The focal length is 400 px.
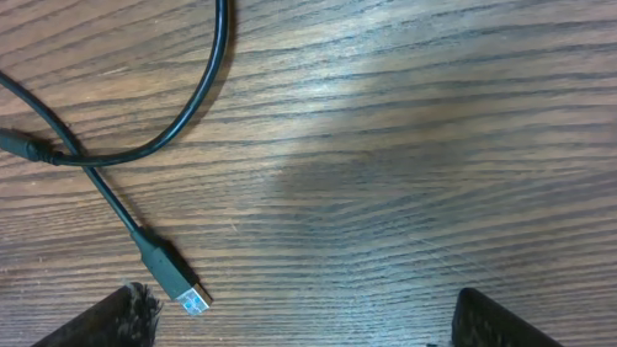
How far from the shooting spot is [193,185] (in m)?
0.181

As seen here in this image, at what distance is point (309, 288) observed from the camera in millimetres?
181

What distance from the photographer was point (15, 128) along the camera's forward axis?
0.195m

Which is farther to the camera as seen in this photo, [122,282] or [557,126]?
[122,282]

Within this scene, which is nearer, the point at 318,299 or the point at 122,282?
the point at 318,299

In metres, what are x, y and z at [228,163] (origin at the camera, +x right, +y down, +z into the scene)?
(-0.035, -0.005, 0.175)

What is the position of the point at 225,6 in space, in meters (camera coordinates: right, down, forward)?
(-0.033, -0.067, 0.157)

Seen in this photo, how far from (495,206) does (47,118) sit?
0.202m

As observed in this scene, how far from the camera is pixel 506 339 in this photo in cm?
7.2

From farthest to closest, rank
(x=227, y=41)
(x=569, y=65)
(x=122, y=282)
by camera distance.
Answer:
(x=122, y=282)
(x=227, y=41)
(x=569, y=65)

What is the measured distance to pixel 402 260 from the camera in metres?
0.169

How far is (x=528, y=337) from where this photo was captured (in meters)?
0.069

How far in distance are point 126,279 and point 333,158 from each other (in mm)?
123

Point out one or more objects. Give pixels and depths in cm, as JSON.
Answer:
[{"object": "silver-tipped USB plug", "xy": [176, 282], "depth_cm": 18.6}]

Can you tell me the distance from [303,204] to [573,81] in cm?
11.2

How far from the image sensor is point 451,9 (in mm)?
143

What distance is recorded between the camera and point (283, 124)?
0.166 meters

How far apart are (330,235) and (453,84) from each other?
7.9cm
